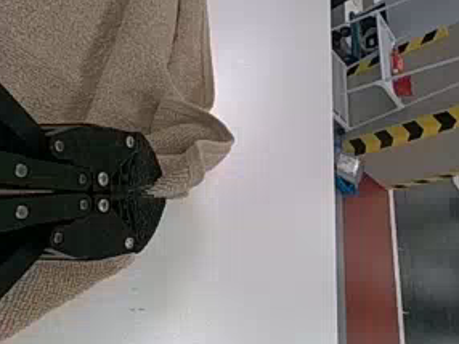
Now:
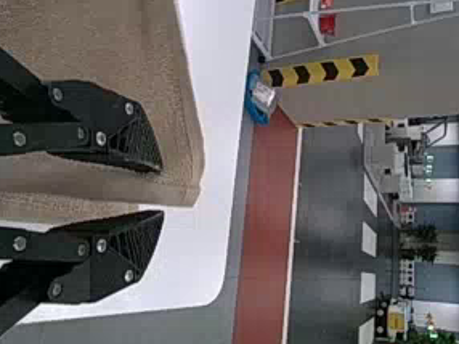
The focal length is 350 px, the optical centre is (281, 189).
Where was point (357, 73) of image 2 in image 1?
[443, 127]
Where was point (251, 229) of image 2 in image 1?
[353, 306]
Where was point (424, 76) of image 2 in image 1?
out of view
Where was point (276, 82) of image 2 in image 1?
[359, 150]
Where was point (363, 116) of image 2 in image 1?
[458, 168]
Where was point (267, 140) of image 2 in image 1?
[357, 209]
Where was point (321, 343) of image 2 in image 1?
out of view
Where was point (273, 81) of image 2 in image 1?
[356, 150]
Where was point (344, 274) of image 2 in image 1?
out of view
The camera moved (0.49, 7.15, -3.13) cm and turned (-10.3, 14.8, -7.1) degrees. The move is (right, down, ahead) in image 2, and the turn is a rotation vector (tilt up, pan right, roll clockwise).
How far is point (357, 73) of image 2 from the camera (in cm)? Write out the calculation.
In image 1: (443, 127)
Lens distortion: small
With the camera's turn undone = (443, 127) rotated by (10.3, -14.8, 7.1) degrees = (357, 82)
Shift in y = 82 - 73 = 9 px, too small to triangulate
Depth: about 218.9 cm
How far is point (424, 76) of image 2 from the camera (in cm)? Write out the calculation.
In image 1: out of view, so can't triangulate
Depth: about 217.8 cm
